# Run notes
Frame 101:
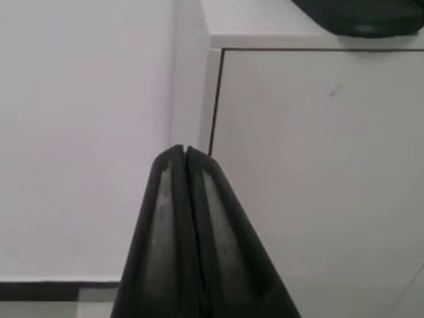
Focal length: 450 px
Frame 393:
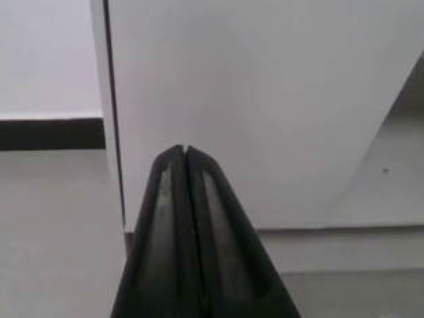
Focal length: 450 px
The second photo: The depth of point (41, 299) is 0.561 m.
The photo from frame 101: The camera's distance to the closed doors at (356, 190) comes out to 0.384 m.
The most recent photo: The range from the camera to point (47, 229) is 0.624 m.
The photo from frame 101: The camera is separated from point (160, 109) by 0.616 m.
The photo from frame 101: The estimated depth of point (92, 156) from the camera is 0.658 m.
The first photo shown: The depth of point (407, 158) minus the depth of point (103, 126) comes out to -0.256 m.
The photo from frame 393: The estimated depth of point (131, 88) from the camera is 0.340 m.
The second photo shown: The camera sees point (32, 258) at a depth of 0.594 m.
